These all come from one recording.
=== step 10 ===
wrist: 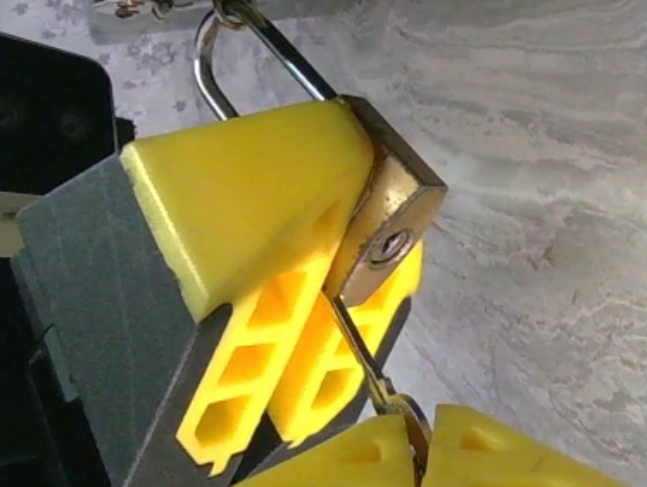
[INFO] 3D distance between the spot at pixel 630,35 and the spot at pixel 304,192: 6.4 centimeters
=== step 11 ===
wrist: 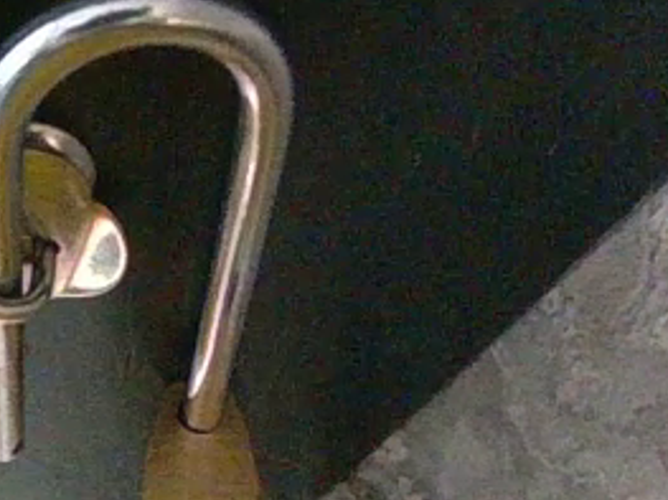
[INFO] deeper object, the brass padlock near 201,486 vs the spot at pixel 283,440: The spot at pixel 283,440
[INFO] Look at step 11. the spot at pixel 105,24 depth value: 6.5 centimeters
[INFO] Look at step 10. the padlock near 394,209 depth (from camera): 11.2 centimeters
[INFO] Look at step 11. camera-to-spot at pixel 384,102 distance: 8.3 centimeters
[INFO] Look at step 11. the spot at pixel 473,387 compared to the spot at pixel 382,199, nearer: The spot at pixel 382,199
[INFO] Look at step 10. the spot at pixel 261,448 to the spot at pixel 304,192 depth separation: 3.5 centimeters
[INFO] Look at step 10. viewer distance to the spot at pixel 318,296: 12.5 centimeters
